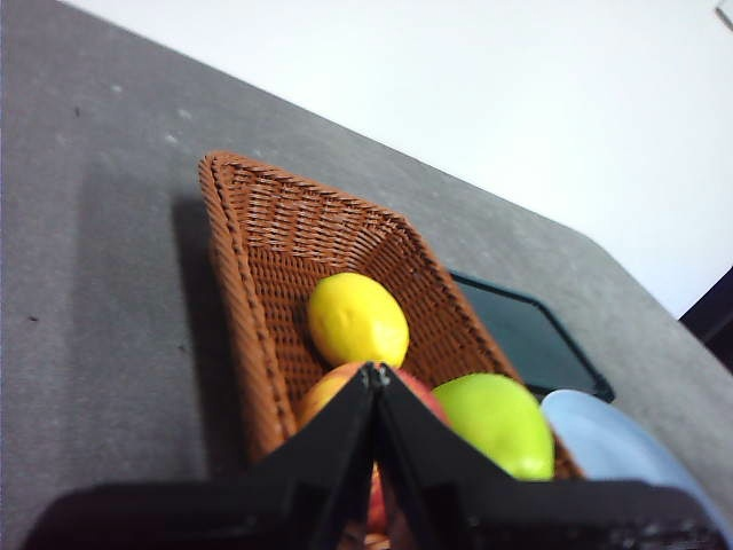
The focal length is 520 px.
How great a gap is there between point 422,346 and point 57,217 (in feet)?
0.840

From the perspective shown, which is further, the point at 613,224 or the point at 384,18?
the point at 613,224

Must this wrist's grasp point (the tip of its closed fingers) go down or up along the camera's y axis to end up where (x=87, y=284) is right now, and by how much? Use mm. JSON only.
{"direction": "up", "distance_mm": 22}

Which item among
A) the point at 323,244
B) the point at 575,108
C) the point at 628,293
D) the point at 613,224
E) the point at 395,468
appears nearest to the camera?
the point at 395,468

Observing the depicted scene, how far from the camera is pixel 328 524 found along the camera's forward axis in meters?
0.072

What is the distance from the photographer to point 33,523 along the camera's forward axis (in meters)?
0.191

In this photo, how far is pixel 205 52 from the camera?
0.687m

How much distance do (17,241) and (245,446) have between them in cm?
17.0

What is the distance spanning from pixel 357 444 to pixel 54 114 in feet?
1.393

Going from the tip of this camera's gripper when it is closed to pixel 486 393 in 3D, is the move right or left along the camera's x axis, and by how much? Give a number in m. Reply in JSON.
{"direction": "right", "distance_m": 0.059}

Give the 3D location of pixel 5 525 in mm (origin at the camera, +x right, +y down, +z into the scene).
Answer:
(-133, 90, 185)

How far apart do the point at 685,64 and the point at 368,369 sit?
1056 mm

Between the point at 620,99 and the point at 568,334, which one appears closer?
the point at 568,334

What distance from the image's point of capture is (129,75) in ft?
1.769

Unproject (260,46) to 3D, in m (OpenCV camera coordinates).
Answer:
(-0.154, -0.308, 0.700)

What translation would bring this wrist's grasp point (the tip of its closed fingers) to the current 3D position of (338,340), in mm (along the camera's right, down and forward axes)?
(-21, 11, 172)

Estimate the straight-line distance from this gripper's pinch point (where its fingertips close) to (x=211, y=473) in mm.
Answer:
151

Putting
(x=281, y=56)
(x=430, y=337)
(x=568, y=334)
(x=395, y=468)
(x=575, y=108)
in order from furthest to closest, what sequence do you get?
(x=575, y=108) → (x=281, y=56) → (x=568, y=334) → (x=430, y=337) → (x=395, y=468)

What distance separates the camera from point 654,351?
79.0 centimetres

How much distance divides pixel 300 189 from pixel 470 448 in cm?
34.2

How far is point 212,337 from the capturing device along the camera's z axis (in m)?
0.313

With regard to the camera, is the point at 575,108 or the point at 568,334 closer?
the point at 568,334

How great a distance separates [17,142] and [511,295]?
1.663ft

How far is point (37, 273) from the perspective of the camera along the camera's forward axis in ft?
0.914

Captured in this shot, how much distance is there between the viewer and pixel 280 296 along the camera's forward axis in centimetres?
36.8

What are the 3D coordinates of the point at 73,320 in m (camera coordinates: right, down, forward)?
(-0.155, 0.023, 0.269)

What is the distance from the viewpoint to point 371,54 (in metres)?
0.750
